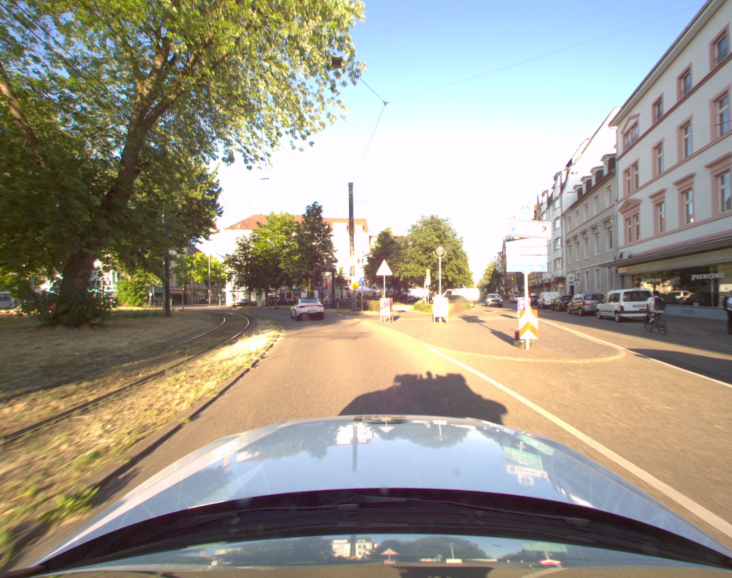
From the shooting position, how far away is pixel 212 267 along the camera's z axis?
75886mm

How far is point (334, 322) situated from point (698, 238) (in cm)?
2058

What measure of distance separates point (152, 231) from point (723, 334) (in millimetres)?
22958

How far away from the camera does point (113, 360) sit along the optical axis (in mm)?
8615

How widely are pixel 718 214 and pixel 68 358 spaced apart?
27.0 m

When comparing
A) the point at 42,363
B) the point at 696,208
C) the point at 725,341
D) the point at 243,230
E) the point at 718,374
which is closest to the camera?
the point at 718,374

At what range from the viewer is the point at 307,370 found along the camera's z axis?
6.73m

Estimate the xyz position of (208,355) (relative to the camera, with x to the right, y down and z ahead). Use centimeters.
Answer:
(-442, 184, 913)

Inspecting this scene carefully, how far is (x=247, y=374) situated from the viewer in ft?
21.9

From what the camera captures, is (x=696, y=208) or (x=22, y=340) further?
(x=696, y=208)

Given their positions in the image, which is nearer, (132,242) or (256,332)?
(132,242)

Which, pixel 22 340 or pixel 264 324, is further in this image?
pixel 264 324

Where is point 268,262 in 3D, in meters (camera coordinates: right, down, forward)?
(-14.25, -3.75, 47.76)

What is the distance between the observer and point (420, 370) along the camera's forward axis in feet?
21.1

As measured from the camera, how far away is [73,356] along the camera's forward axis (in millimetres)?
8368

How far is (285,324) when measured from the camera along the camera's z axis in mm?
18986

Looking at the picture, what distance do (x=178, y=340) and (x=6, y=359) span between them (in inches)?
207

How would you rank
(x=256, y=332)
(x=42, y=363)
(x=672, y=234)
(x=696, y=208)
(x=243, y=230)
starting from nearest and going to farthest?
(x=42, y=363), (x=256, y=332), (x=696, y=208), (x=672, y=234), (x=243, y=230)

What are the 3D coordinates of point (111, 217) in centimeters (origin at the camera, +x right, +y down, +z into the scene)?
(-1016, -281, 1322)

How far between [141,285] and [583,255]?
51299mm

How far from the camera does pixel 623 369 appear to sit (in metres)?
6.24

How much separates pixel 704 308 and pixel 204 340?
2464cm

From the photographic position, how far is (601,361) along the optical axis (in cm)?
700
